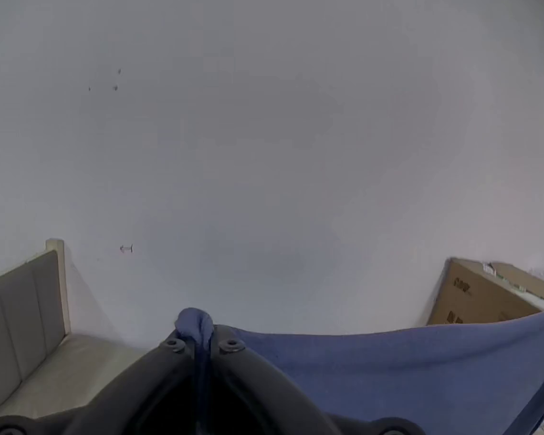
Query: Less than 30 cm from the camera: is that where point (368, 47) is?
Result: nope
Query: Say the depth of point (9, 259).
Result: 74.9 cm
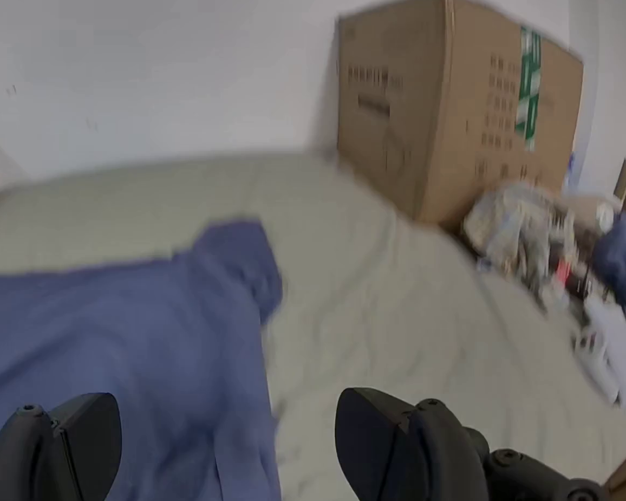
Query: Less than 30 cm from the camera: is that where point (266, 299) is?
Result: nope
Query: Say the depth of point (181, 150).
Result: 102.7 cm
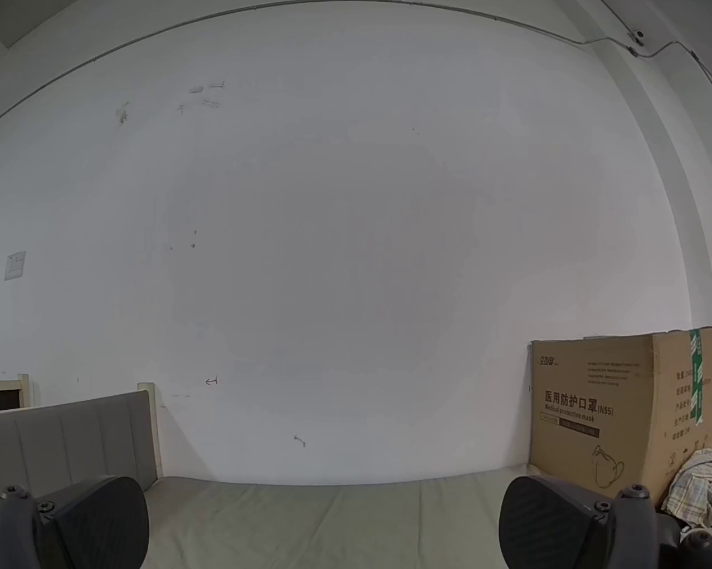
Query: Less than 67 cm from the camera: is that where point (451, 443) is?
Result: nope
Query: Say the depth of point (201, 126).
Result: 130.9 cm
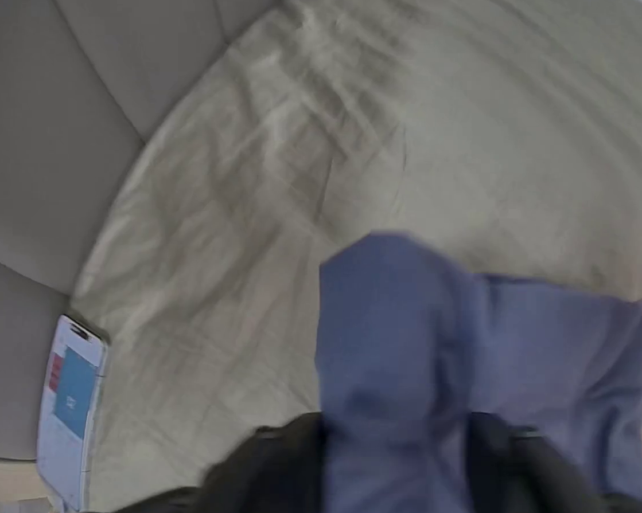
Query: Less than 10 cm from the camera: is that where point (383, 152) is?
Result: nope
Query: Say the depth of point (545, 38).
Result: 27.3 cm
